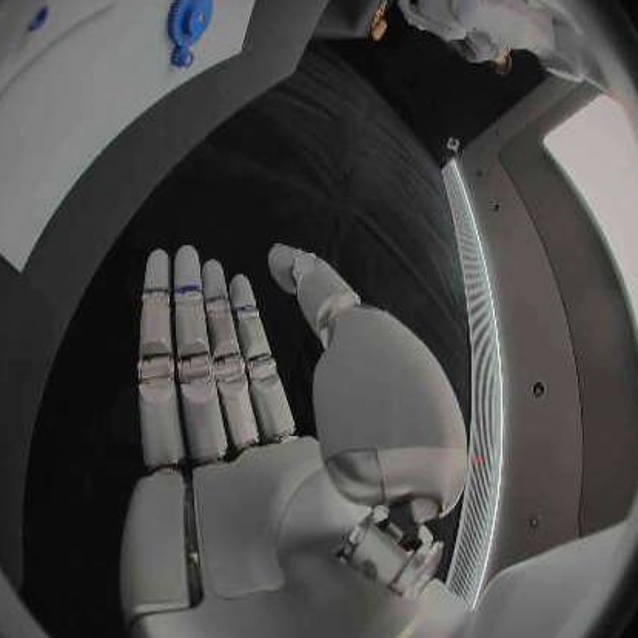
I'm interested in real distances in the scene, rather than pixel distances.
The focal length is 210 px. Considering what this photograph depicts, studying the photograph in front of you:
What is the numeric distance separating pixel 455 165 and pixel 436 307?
217.3 cm

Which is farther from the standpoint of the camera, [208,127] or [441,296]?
[441,296]

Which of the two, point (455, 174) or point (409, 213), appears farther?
point (455, 174)

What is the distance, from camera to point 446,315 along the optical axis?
1.388m

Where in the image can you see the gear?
(190, 14)

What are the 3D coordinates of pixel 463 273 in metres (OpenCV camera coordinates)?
(1.486, -0.366, 1.859)

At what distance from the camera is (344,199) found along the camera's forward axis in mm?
1037

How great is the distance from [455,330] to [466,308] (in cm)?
42.6

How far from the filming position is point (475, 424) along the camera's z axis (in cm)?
123.7

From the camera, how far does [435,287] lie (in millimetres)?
1380

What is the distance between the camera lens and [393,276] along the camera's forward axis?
1111mm

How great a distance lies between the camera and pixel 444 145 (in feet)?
7.455

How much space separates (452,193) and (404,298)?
2080mm

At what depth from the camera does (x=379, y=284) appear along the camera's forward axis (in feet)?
3.370

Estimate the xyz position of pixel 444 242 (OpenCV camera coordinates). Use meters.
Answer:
(1.187, -0.564, 1.731)

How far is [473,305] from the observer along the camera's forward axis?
1669mm

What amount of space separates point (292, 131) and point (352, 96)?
1.154 m

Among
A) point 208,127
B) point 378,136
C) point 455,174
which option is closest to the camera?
point 208,127
